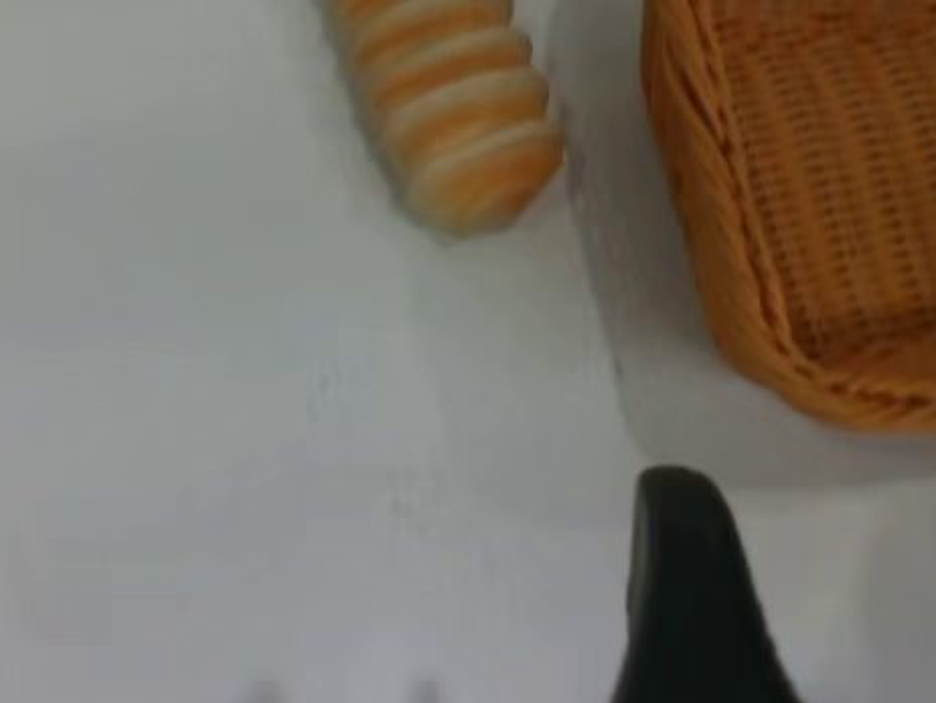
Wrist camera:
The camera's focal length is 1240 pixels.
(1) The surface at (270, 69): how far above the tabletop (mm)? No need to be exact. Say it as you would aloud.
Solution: Zero millimetres
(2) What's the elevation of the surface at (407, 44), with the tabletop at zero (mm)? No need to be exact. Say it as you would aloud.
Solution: Thirty-six millimetres
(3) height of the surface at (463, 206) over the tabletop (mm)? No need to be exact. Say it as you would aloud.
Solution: Twenty-eight millimetres
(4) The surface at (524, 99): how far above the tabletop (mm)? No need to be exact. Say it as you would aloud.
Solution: Thirty-nine millimetres
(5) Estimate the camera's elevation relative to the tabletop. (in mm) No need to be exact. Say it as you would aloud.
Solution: Four hundred three millimetres
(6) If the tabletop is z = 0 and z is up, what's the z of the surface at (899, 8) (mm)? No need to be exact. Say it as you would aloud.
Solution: Seventeen millimetres
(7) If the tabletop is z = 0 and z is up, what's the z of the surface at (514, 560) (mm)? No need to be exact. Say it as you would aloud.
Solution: Zero millimetres
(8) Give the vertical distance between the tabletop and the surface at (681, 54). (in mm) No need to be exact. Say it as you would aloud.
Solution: Ninety-three millimetres
